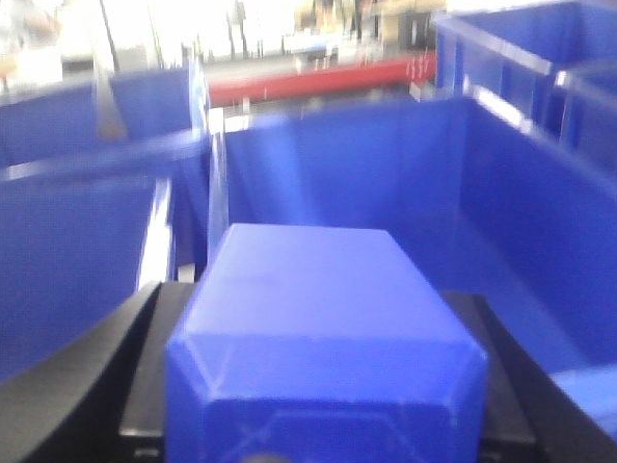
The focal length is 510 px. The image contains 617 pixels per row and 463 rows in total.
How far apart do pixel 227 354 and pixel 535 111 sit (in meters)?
0.791

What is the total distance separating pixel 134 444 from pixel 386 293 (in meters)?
0.046

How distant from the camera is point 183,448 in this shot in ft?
0.223

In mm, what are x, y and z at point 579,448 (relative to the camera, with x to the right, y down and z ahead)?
(36, 29, 71)

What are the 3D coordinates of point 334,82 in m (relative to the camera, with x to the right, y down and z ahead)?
(0.065, -0.362, 1.251)

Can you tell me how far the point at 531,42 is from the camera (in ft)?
3.775

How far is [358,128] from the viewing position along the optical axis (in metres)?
0.664

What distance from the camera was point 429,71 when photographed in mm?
1234

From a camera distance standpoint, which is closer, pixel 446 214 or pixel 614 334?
pixel 614 334

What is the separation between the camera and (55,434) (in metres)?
0.064

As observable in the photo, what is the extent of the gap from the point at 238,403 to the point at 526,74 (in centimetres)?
82.6

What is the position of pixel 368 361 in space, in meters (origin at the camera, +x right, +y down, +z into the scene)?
(0.008, 0.017, 0.070)

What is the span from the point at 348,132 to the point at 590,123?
293 mm

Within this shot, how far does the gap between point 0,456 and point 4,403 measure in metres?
0.012

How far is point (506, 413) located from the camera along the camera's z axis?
0.261 ft

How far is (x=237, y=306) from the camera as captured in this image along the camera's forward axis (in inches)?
3.24

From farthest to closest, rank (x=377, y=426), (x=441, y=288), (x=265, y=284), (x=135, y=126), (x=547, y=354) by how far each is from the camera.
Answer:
1. (x=135, y=126)
2. (x=441, y=288)
3. (x=547, y=354)
4. (x=265, y=284)
5. (x=377, y=426)

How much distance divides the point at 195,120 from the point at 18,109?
35.3 centimetres

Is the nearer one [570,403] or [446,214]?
[570,403]

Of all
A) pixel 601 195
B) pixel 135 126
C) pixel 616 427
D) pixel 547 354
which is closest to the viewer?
pixel 616 427

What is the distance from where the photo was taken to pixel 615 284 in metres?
0.443

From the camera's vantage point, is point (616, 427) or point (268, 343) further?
point (616, 427)

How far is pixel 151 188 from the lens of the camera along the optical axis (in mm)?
530
